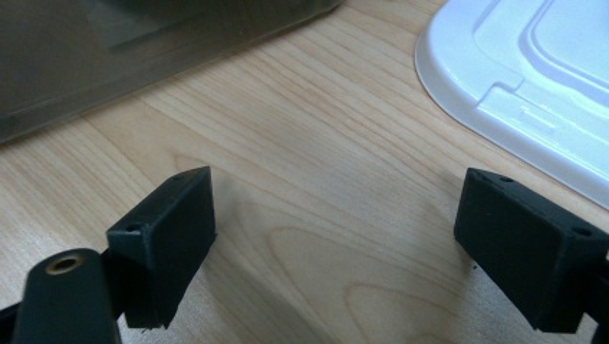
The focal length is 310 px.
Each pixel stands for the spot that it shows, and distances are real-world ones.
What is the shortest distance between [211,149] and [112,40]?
0.06 m

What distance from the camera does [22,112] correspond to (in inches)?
4.74

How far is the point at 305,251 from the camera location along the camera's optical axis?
0.323 ft

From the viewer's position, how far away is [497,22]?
136mm

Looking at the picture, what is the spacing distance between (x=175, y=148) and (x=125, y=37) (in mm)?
54

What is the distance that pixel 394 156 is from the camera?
0.375 feet

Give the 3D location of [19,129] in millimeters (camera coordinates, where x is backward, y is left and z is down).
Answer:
(-121, 111, -16)

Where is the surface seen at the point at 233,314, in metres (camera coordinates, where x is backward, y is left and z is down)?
(-0.090, 0.020, 0.041)

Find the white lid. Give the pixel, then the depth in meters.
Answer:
[530,92], 0.114 meters

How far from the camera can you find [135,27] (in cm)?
12.8

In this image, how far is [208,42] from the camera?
0.14 meters

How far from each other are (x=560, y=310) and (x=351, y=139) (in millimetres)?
77

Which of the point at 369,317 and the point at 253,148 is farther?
the point at 253,148

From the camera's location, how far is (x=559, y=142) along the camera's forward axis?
0.348 feet

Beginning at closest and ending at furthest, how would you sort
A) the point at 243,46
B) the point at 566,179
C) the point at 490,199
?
1. the point at 490,199
2. the point at 566,179
3. the point at 243,46

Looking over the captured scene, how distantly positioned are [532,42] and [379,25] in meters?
0.06

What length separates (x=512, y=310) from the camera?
90 mm

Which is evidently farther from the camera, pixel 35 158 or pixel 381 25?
pixel 381 25
